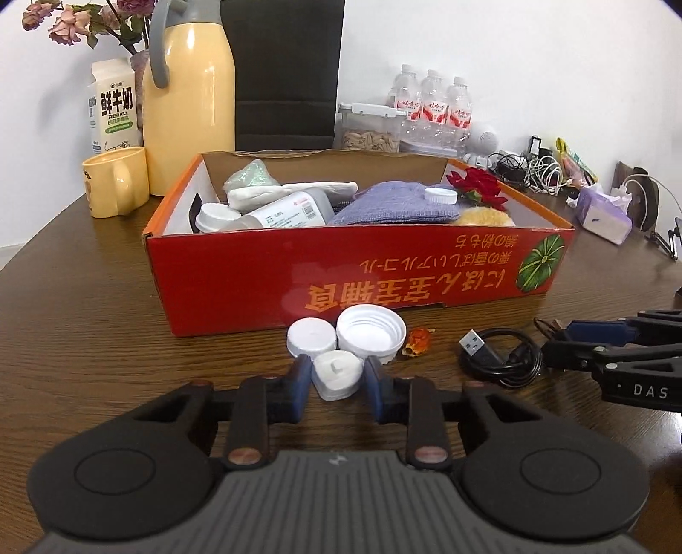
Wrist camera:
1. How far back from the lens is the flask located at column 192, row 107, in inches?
13 inches
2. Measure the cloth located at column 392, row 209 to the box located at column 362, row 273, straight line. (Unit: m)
0.08 meters
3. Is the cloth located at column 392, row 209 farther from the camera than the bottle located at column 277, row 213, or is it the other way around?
the cloth
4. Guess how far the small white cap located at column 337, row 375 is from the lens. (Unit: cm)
15 centimeters
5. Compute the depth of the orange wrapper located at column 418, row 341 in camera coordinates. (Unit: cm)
19 centimeters
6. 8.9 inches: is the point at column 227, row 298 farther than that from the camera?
no
